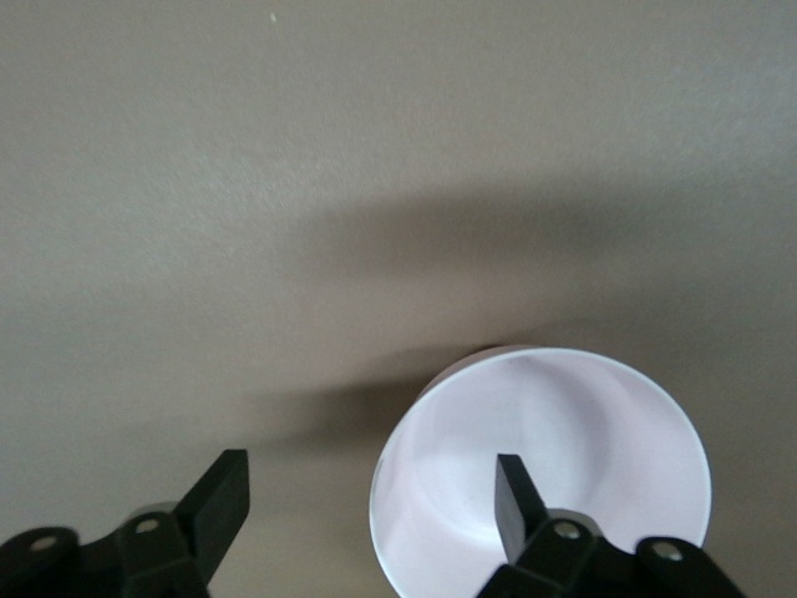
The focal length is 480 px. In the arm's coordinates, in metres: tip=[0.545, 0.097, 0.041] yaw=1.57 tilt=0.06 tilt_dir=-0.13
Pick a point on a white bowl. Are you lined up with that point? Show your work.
White bowl: at (610, 449)
Going straight down, the gripper lands at: (373, 475)
Offset right in the image ≈ 0.099 m
Offset up in the image ≈ -0.007 m (measured parallel to the ground, though from here the point appears above the landing spot)
Image right, in the arm's axes = (cos(yaw), sin(yaw)) = (cos(1.57), sin(1.57)) = (0.001, 1.000)
Image up, in the arm's axes = (-sin(yaw), cos(yaw)) = (-1.000, 0.001)
Move = offset right × image right + offset up × image up = 0.099 × (0.001, 1.000) + (-0.007) × (-1.000, 0.001) = (0.007, 0.099) m
Goal = tip + move = (0.545, 0.097) + (0.007, 0.099) = (0.552, 0.196) m
Distance to move = √(0.007² + 0.099²) = 0.099 m
Lined up (within 0.02 m)? 0.099 ≥ 0.02, so no
